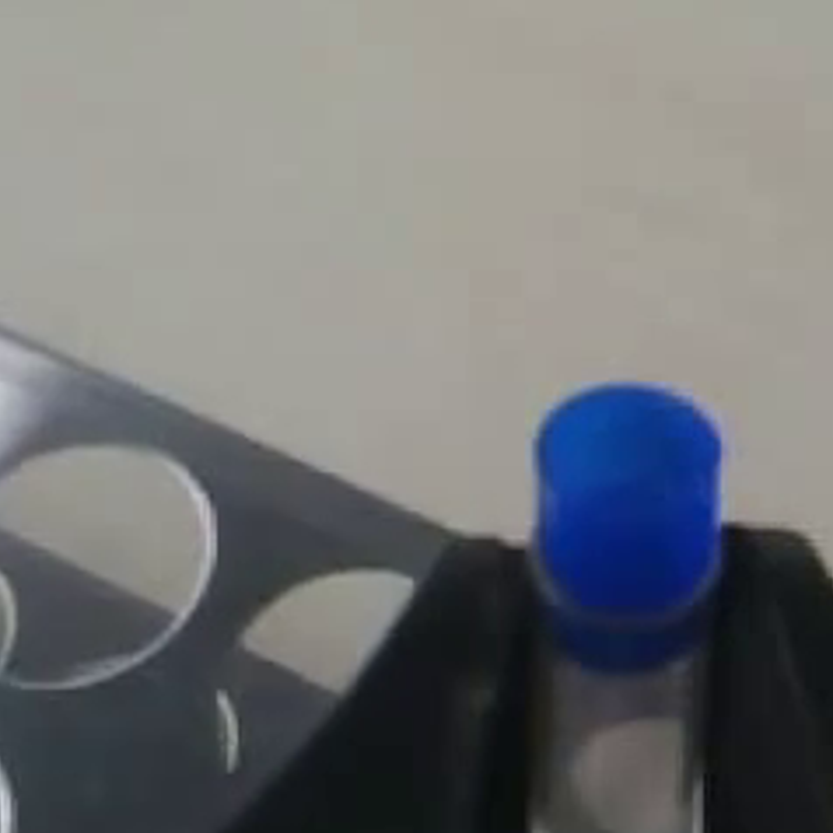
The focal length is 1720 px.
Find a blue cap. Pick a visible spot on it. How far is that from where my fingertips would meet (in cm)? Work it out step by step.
Where the fingertips would meet: at (624, 653), depth ≈ 12.0 cm
Blue cap: at (624, 453), depth ≈ 10.4 cm
Forward = object depth − fingertip depth = 10.4 − 12.0 = -1.6 cm
Right of the fingertips ≈ 0.0 cm
Down from the fingertips ≈ -1.6 cm
Straight-line distance = √(forward² + right² + down²) = √((-1.6)² + 0.0² + (-1.6)²) = 2.3 cm
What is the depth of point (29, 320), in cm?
25.5
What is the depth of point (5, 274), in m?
0.261
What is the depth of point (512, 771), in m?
0.098
